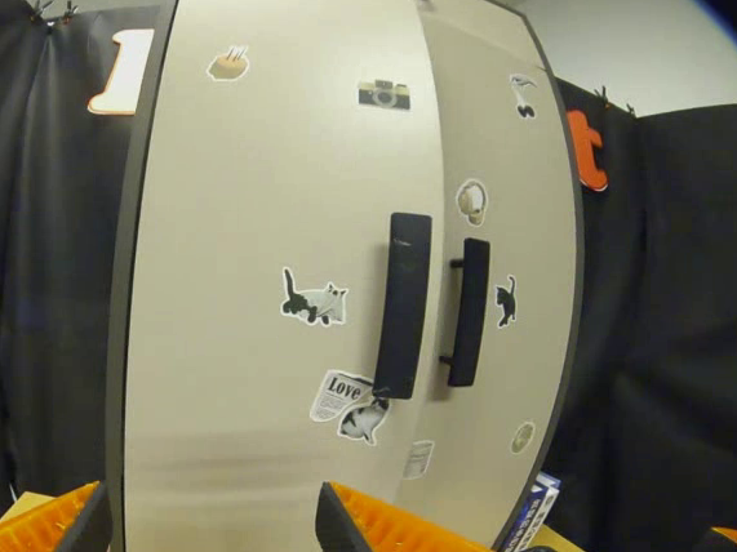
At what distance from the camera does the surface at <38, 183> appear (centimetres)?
The camera is 63.1 centimetres from the surface at <38, 183>.
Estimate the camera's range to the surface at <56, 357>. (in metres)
0.644 metres.
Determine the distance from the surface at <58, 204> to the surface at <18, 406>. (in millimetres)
Approximately 520 millimetres.
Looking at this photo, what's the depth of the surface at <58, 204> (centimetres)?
Looks like 65.2 centimetres.
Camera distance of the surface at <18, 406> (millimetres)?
594 millimetres.
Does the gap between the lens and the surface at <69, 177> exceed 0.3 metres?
Yes
